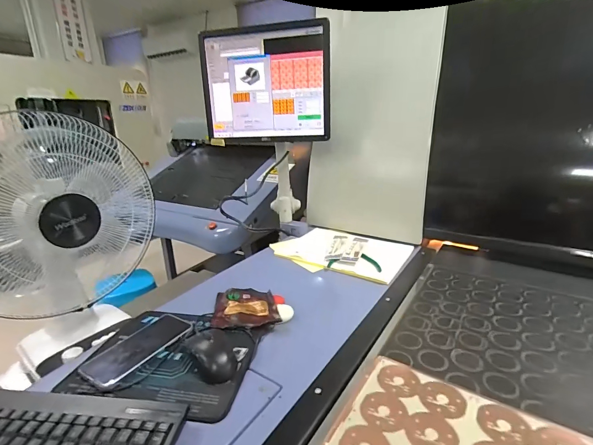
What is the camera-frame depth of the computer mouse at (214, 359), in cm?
49.2
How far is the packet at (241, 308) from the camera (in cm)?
63.2
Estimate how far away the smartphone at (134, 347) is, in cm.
52.2
